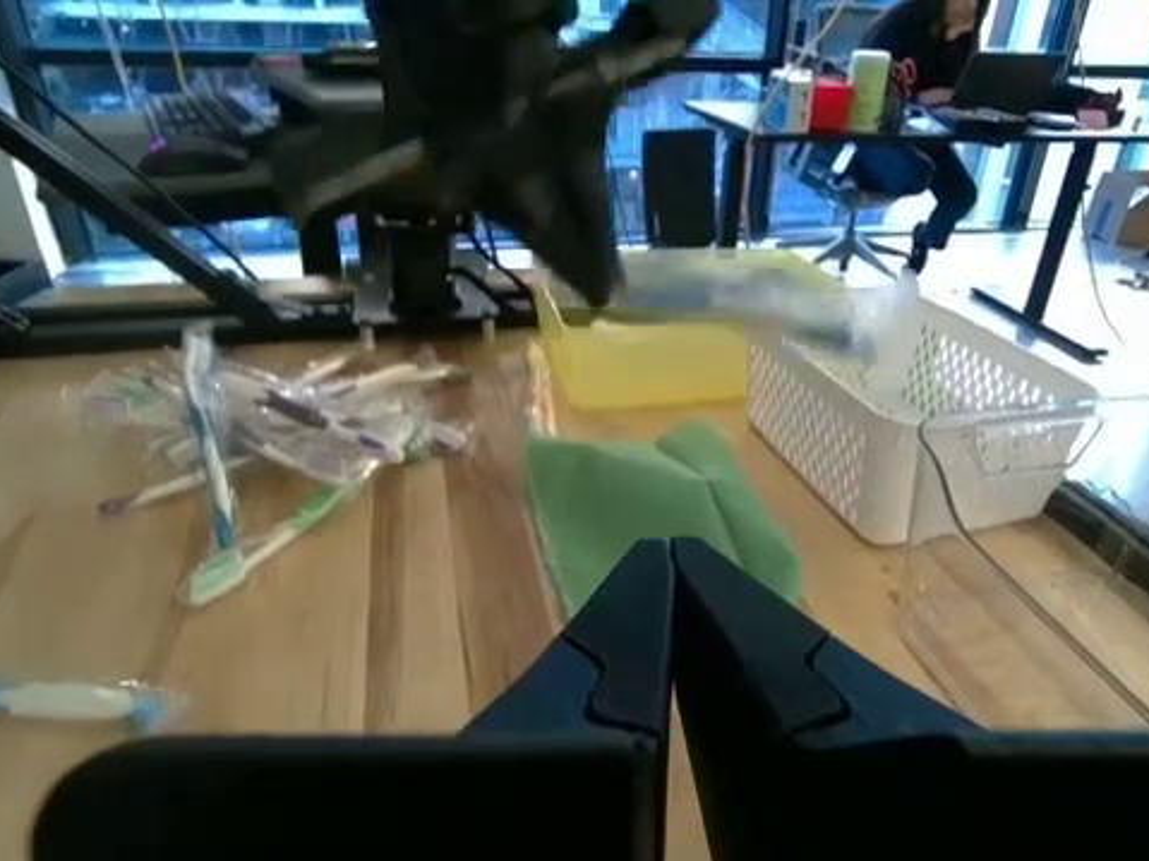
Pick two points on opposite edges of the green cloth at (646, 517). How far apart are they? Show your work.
Actual span ~ 13.0 cm
Opposite edges: (539, 524), (769, 511)
Span in pixels = sqrt((769 - 539)**2 + (524 - 511)**2) = 230 px
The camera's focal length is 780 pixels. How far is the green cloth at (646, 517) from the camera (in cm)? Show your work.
Distance from the camera = focal length * actual span / span in pixels = 780 * 13.0 / 230 = 44.1 cm
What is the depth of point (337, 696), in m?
0.338
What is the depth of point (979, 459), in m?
0.409
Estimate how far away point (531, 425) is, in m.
0.555
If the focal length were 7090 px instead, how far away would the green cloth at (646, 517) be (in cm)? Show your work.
Distance from the camera = focal length * actual span / span in pixels = 7090 * 13.0 / 230 = 400.7 cm
